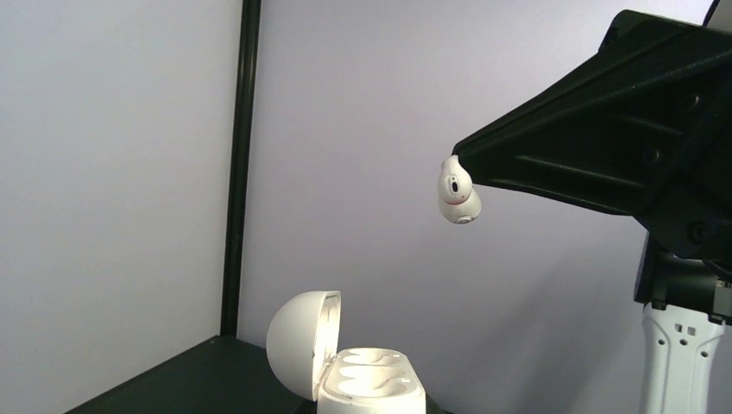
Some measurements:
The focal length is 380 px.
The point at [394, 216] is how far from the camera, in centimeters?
Around 74.1 centimeters.

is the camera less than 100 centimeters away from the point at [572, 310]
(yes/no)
Yes.

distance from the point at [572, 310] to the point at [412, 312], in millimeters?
It comes to 284 millimeters.

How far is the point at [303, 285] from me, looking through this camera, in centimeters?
82.3 centimeters.

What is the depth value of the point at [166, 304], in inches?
Roughly 29.1 inches.

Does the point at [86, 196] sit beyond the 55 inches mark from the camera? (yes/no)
No.

